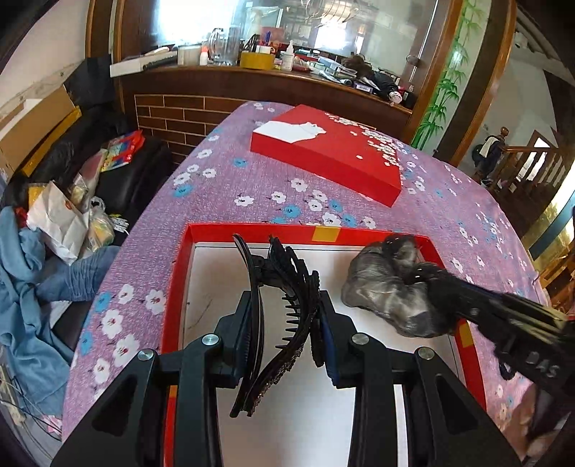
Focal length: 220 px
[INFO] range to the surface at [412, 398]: 0.052 metres.
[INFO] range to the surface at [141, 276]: 0.160 metres.
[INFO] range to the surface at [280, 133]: 0.307 metres.
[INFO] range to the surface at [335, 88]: 0.540 metres.
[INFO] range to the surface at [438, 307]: 0.114 metres.
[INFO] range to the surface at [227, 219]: 0.223 metres.
